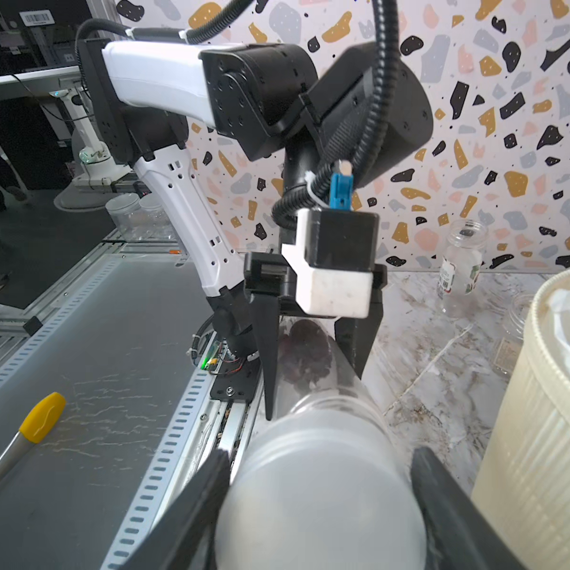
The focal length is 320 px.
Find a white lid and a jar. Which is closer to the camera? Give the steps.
White lid: pixel (127, 200), depth ~ 89.5 cm
Jar: pixel (462, 258), depth ~ 54.8 cm
Depths: 54.8 < 89.5
Closer: jar
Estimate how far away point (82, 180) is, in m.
1.199
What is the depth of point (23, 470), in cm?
44.3
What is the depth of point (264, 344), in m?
0.211
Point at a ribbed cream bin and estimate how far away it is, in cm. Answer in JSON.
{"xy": [542, 495], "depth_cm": 20.2}
